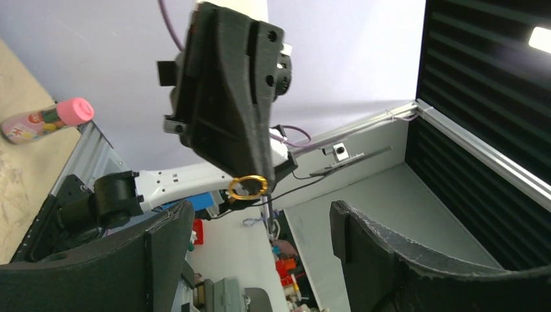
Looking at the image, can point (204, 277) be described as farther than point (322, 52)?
Yes

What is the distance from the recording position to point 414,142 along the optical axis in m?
3.384

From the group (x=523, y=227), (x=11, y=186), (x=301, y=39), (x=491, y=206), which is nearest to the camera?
(x=11, y=186)

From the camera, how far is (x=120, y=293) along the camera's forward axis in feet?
0.253

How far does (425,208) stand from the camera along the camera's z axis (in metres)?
3.199

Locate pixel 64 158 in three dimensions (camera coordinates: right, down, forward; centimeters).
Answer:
(-44.3, -0.1, 56.9)

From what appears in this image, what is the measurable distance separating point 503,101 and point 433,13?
3.031ft

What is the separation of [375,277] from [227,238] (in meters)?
3.125

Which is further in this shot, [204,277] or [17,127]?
[204,277]

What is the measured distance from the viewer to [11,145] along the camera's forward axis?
0.455 meters

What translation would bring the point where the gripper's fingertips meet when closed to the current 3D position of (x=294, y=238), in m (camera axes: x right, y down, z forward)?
(0.177, 0.915, 3.156)

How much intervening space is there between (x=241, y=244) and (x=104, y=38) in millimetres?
2644

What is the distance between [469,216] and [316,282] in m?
1.724

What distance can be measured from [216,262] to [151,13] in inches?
106.32

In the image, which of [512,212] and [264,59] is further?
[512,212]

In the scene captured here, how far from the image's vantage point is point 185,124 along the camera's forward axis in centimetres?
21.1

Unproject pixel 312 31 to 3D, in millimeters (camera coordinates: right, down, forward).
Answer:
(81, -317, 693)

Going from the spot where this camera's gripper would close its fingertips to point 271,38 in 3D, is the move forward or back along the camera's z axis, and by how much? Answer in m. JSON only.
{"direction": "forward", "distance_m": 0.054}

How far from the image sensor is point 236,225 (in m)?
3.139

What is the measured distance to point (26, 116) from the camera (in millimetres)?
446

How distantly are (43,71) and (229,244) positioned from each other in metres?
2.629

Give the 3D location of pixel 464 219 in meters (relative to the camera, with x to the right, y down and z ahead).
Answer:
(1.963, 0.645, 2.940)

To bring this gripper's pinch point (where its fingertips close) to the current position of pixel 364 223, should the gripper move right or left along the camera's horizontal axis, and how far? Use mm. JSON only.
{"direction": "right", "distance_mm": 40}

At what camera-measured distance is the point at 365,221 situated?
0.108m

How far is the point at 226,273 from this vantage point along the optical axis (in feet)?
9.120

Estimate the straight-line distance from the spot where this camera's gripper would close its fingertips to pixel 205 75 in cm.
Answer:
10.5

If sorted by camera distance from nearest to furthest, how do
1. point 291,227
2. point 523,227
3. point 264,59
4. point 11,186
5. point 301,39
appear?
point 264,59, point 11,186, point 301,39, point 523,227, point 291,227
